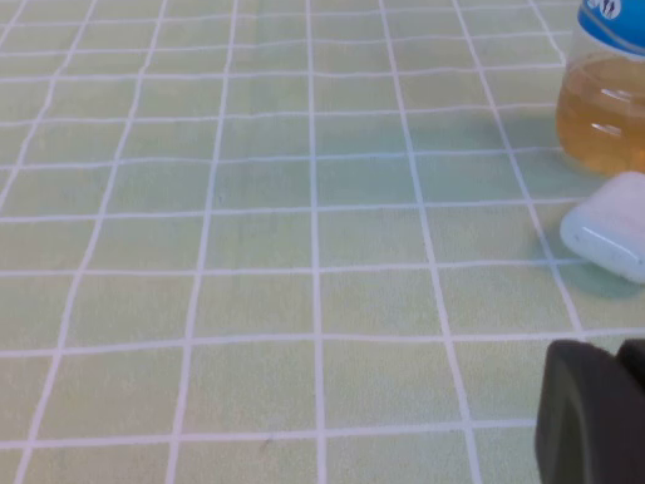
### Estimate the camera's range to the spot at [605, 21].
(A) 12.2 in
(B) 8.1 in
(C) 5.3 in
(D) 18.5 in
A

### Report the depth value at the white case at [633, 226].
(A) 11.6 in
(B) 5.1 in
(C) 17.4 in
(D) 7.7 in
A

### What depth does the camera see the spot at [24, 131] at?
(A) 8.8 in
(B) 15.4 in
B

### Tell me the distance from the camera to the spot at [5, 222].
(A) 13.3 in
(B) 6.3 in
A

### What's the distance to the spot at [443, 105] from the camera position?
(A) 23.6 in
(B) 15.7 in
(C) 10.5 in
B

